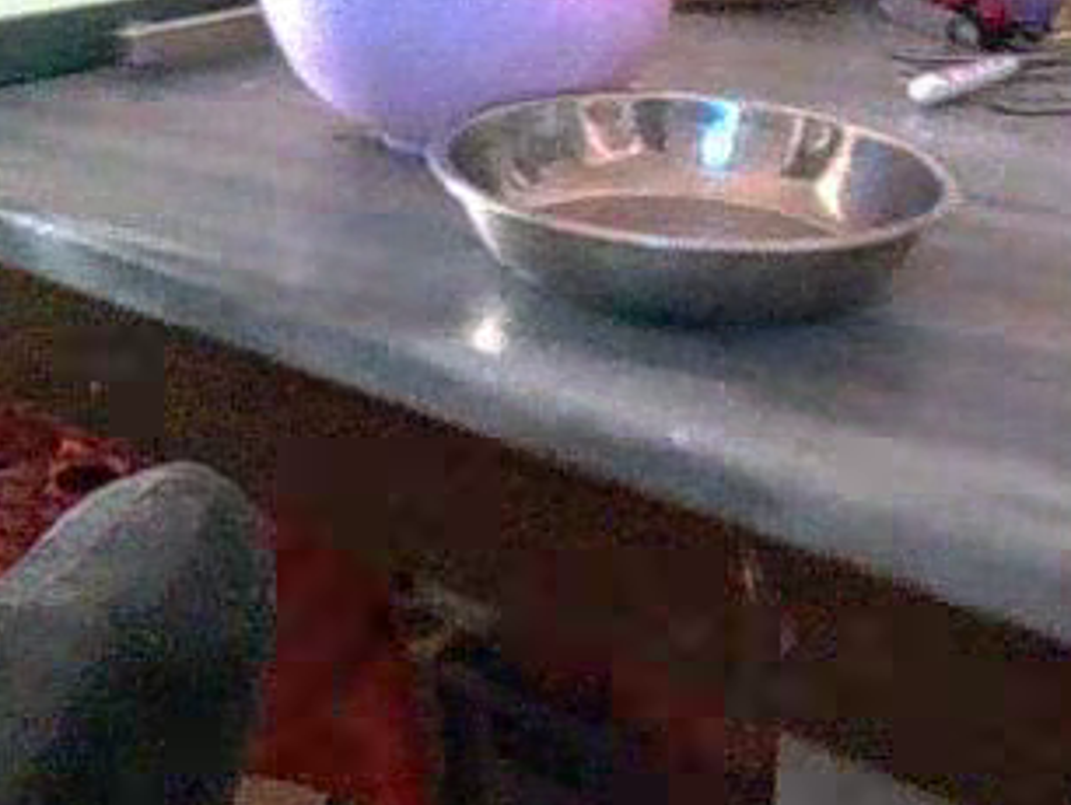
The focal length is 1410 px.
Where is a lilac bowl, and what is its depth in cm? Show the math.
Location: (421, 19)
Endpoints: (271, 29), (663, 29)
Size in the image = 663 − 271 = 392 px
Actual size ≈ 12.2 cm
Depth = focal length × actual size / size in the image = 1410 × 12.2 / 392 = 43.9 cm
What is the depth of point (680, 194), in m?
0.411
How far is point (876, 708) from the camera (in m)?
0.303
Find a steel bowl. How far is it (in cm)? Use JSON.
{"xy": [656, 204], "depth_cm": 40.8}
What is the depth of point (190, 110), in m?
0.494
